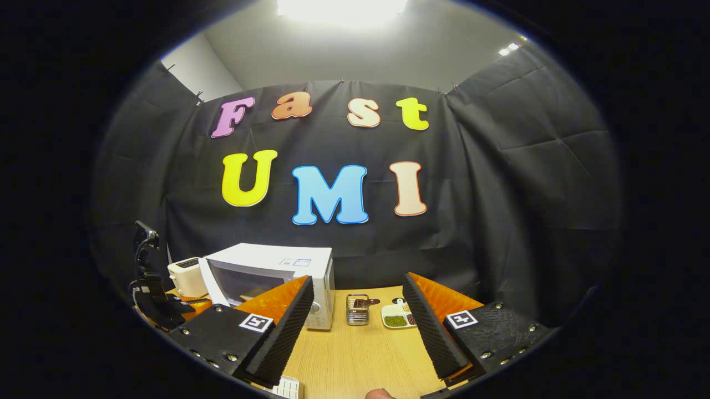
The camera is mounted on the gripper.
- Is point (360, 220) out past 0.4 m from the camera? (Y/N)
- Y
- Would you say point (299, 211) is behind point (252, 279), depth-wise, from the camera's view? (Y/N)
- Y
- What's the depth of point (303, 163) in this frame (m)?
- 0.783 m
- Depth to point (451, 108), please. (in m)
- 0.888 m
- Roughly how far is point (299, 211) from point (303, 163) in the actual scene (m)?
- 0.251 m
